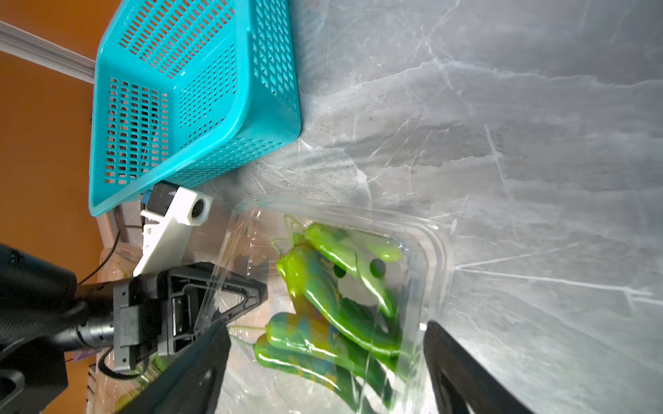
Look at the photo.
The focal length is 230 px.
Report fingertip-to-teal basket seen at (197, 99) range.
Answer:
Around 0.421 m
What is the separation between the fingertips and the glossy slender green pepper seen at (305, 335)?
Answer:
Around 0.077 m
